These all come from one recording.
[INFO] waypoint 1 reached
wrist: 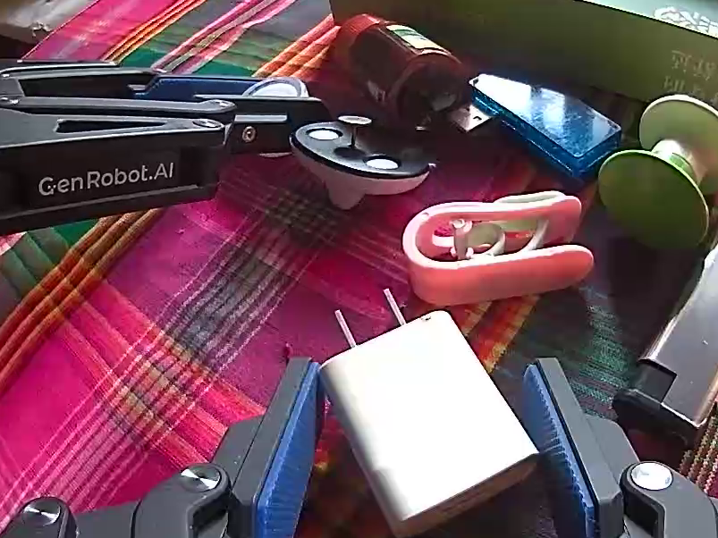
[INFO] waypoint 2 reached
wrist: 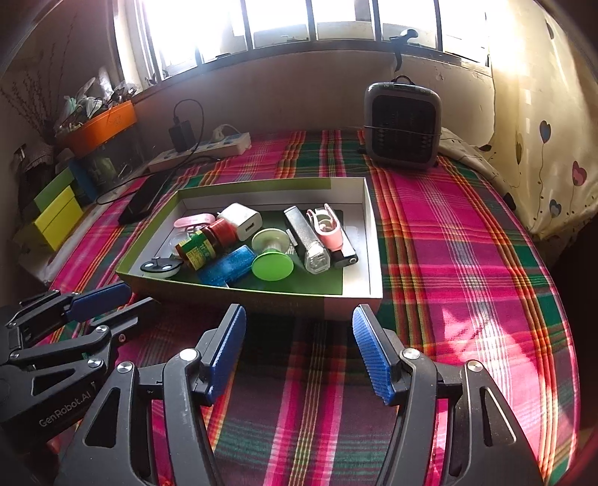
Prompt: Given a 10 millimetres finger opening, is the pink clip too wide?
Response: yes

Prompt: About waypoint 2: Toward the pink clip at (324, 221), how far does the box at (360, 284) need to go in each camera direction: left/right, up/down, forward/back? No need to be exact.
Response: left by 26 millimetres, then up by 53 millimetres, then forward by 24 millimetres

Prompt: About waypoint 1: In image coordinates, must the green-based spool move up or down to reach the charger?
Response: down

